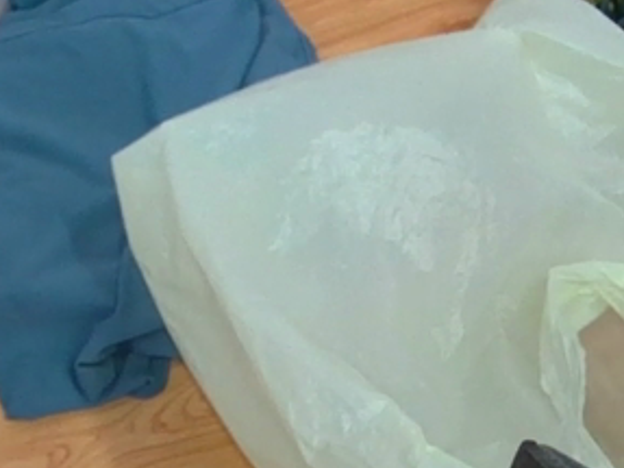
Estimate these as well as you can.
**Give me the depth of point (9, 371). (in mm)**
517

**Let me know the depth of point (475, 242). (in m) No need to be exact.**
0.47

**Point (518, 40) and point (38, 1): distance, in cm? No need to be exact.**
34

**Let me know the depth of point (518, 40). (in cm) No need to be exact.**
52

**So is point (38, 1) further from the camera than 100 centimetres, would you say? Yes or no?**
no

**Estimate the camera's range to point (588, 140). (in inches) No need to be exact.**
20

